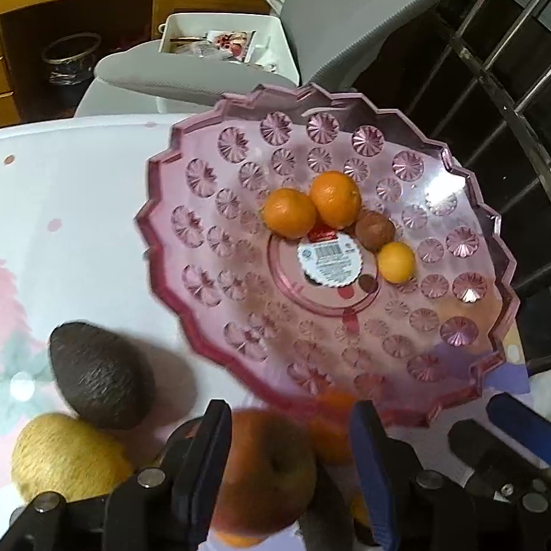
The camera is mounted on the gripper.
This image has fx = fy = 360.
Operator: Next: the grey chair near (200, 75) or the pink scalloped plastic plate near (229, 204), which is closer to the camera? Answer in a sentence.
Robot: The pink scalloped plastic plate is in front.
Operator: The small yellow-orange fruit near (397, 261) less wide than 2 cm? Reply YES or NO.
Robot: NO
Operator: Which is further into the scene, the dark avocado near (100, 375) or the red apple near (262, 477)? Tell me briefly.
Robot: the dark avocado
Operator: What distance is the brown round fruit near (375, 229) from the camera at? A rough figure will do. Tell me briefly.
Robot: Estimated at 29 cm.
